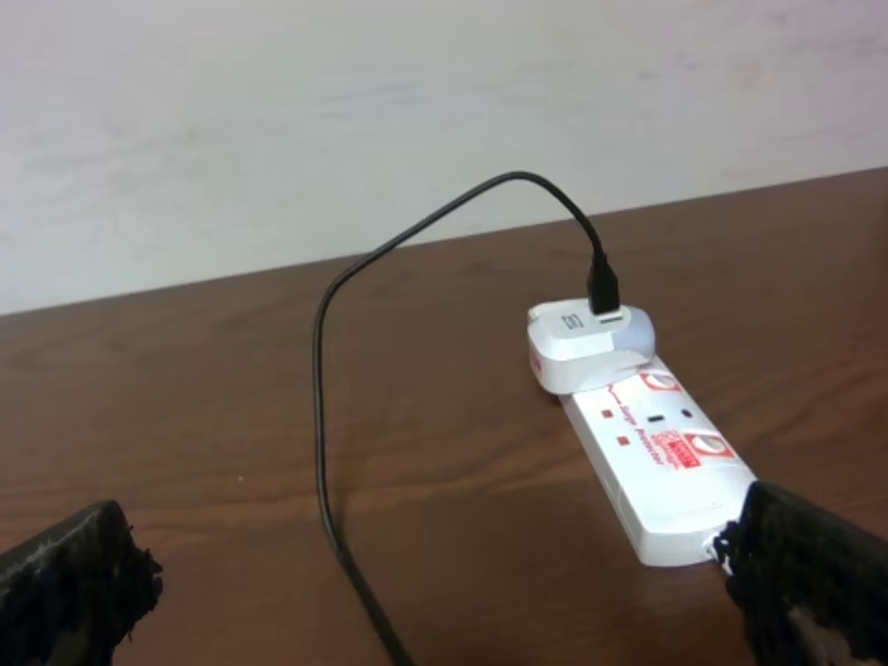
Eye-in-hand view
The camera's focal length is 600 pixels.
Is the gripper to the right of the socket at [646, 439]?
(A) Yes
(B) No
(B) No
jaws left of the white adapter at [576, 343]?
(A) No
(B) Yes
(B) Yes
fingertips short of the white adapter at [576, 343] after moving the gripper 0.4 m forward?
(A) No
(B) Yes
(A) No
